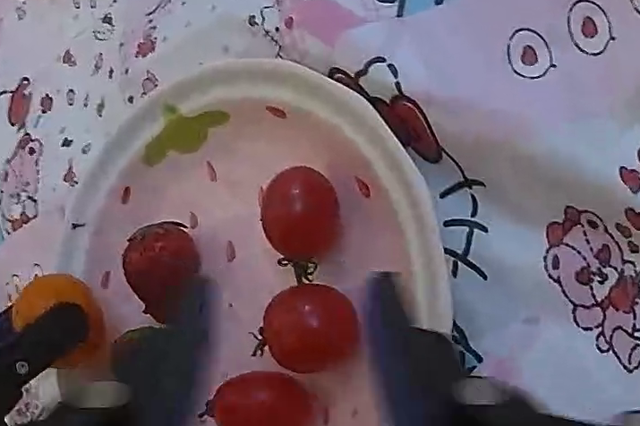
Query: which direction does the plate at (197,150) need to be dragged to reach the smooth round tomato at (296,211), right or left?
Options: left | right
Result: right
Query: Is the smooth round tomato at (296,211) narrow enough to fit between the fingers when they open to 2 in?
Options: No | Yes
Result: Yes
